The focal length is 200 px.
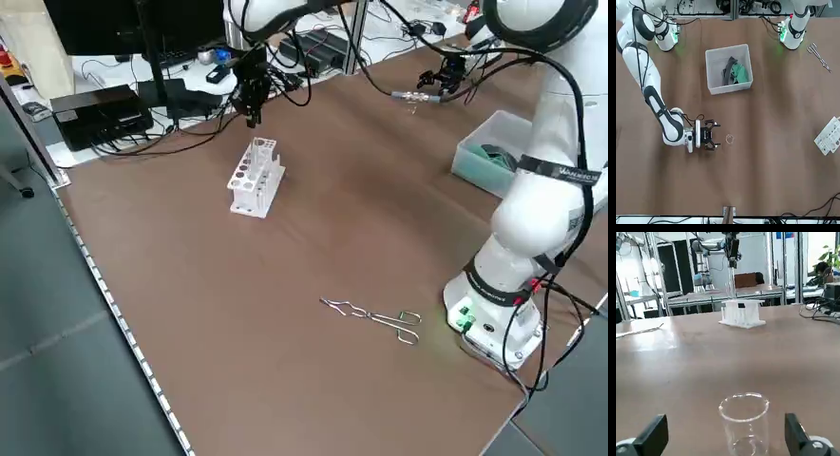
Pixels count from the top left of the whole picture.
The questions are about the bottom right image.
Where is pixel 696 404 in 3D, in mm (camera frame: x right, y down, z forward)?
(-48, 95, 316)

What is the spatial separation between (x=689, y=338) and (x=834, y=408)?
57.0 centimetres

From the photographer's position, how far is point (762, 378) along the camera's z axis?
0.373 metres

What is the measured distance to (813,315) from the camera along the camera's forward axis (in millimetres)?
875

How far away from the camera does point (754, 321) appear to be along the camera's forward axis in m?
0.816

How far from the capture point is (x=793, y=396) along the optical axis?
0.304m

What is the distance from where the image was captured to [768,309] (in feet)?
3.882

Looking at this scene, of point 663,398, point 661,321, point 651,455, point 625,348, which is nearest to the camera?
point 651,455

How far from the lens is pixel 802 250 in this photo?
1204mm

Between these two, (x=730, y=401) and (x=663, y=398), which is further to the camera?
(x=663, y=398)

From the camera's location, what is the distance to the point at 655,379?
43.0cm

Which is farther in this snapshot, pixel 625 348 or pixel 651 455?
pixel 625 348

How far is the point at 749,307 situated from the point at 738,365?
1.324 ft

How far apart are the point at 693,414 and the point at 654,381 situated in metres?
0.163

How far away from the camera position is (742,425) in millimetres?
205

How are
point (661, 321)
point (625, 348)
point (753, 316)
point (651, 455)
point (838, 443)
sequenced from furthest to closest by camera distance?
point (661, 321) > point (753, 316) > point (625, 348) > point (838, 443) > point (651, 455)

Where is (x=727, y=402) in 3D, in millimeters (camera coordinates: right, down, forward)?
(0, 91, 312)

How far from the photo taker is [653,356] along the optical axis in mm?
580

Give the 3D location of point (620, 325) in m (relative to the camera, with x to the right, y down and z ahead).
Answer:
(-0.621, -0.103, 1.200)

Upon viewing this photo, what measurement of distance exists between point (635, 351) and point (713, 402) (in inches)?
17.17

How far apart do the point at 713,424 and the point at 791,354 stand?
0.285 metres

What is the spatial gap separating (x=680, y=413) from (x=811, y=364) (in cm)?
27.1

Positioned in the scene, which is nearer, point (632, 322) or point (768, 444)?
point (768, 444)
